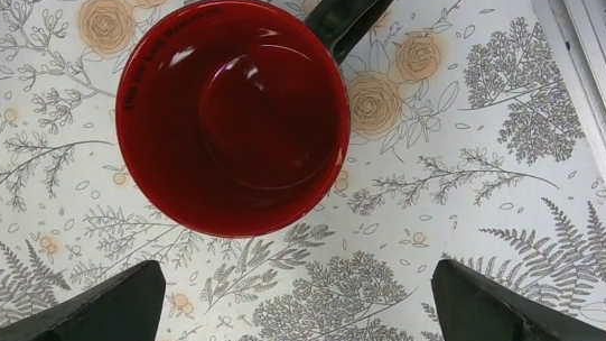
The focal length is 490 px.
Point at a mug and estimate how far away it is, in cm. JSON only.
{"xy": [231, 109], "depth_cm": 30.9}
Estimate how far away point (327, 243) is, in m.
0.331
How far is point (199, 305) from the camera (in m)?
0.351
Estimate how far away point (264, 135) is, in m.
0.311
